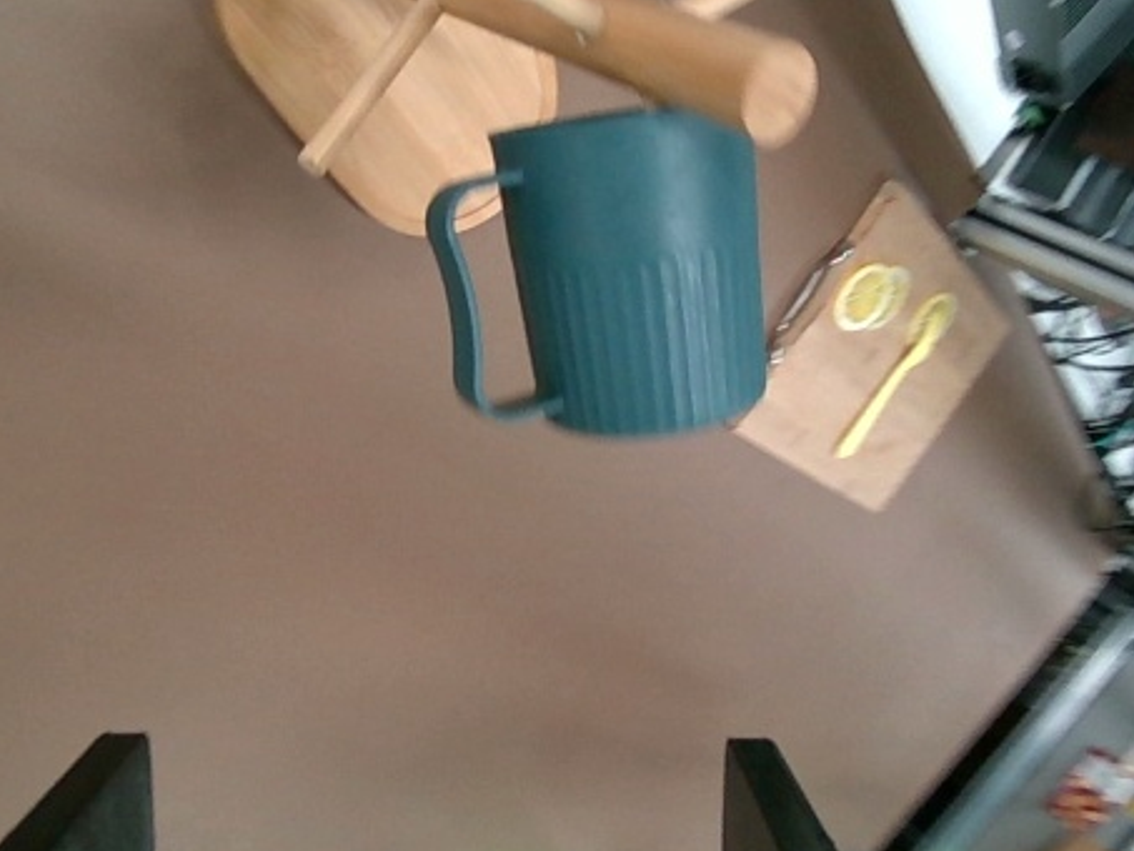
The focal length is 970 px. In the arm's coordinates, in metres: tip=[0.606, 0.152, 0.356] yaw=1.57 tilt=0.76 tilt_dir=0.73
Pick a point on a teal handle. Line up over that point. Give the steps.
Teal handle: at (441, 208)
Spot straight below the gripper: (29, 131)
Offset right in the image ~ 0.090 m
Offset up in the image ~ 0.015 m, ignoring height (the point only appears below the landing spot because of the viewpoint)
Image right, in the arm's axes = (cos(yaw), sin(yaw)) = (cos(1.57), sin(1.57)) = (0.001, 1.000)
Image up, in the arm's axes = (-sin(yaw), cos(yaw)) = (-1.000, 0.001)
Move = offset right * image right + offset up * image up = 0.090 * (0.001, 1.000) + 0.015 * (-1.000, 0.001) = (-0.015, 0.090) m
Goal = tip + move = (0.606, 0.152) + (-0.015, 0.090) = (0.591, 0.242) m
Length of the move = sqrt((-0.015)**2 + 0.090**2) = 0.091 m
Lined up already (within 0.02 m)? 0.091 >= 0.02, so no
